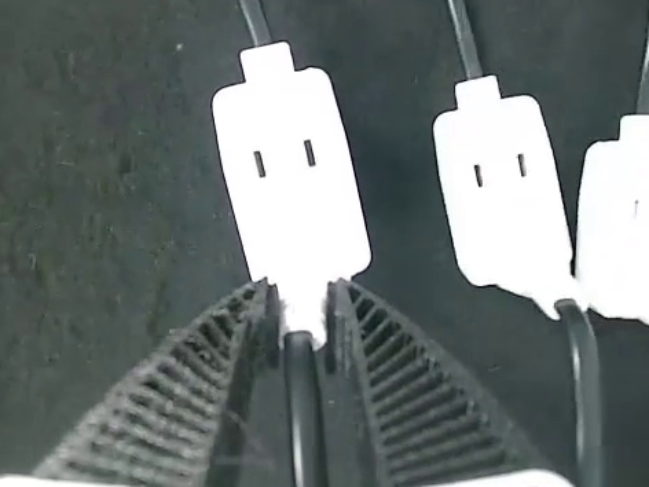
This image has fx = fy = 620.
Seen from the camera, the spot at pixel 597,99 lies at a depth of 0.18m.
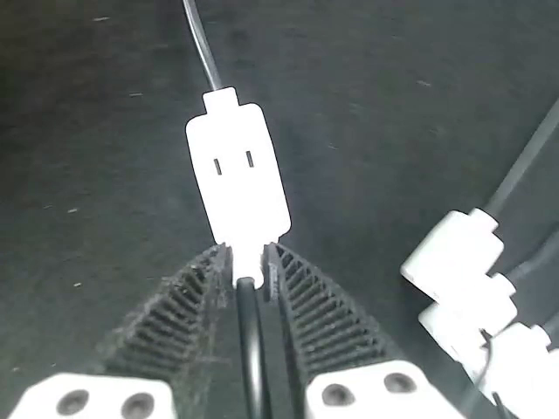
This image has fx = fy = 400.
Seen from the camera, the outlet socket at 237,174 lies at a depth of 0.14m.
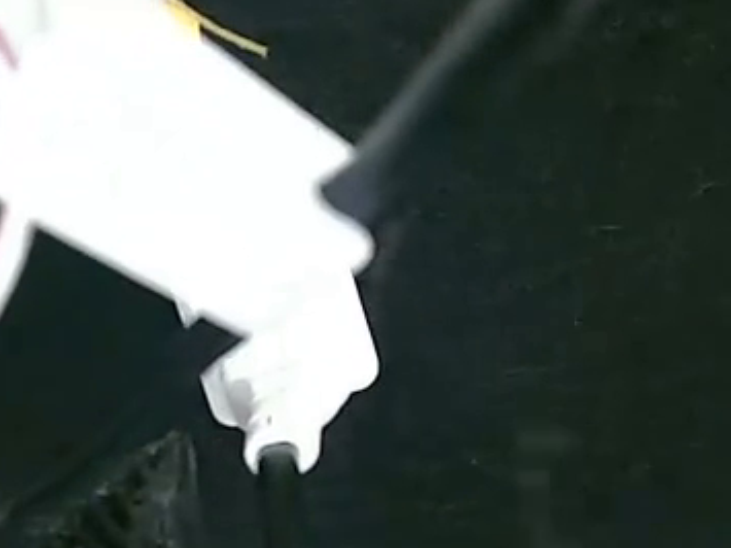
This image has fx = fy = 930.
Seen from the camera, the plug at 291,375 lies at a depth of 0.14m.
